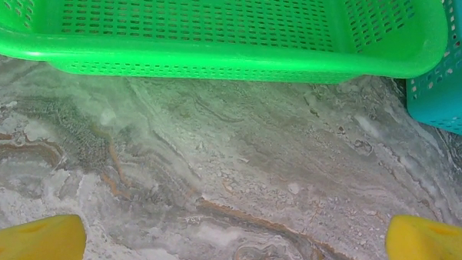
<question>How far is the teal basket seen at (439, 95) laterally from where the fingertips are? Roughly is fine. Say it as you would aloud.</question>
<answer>right by eight inches</answer>
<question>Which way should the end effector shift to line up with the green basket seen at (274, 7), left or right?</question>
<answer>right</answer>
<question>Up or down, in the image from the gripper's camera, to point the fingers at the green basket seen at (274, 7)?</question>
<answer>up</answer>
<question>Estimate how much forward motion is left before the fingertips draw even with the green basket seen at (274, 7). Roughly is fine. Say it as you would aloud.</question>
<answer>eleven inches</answer>
